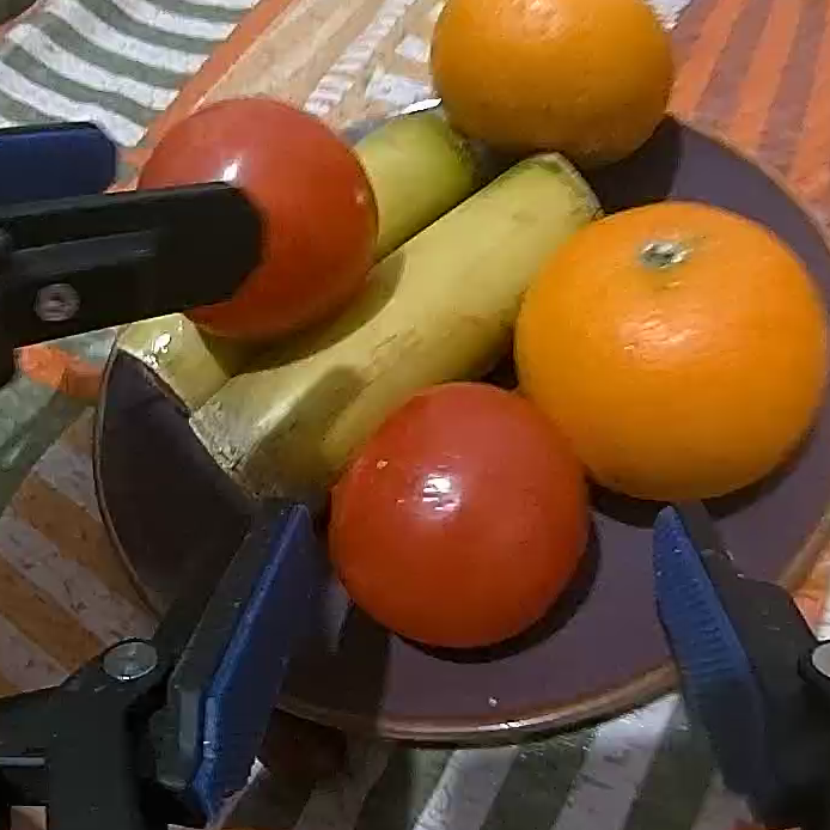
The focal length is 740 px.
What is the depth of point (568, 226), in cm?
17.2
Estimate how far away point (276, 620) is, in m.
0.092
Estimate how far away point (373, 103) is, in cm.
25.1
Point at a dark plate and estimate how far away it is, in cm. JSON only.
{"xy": [596, 660], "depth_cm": 12.3}
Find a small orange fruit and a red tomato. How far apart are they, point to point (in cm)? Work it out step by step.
Small orange fruit: pixel (676, 341), depth ~ 12.7 cm
Red tomato: pixel (456, 530), depth ~ 11.6 cm
Difference across the image ~ 4.9 cm
Depth difference = 12.7 - 11.6 = 1.1 cm
Straight-line distance = sqrt(difference across the image**2 + depth difference**2) = sqrt(4.9**2 + 1.1**2) = 5.0 cm
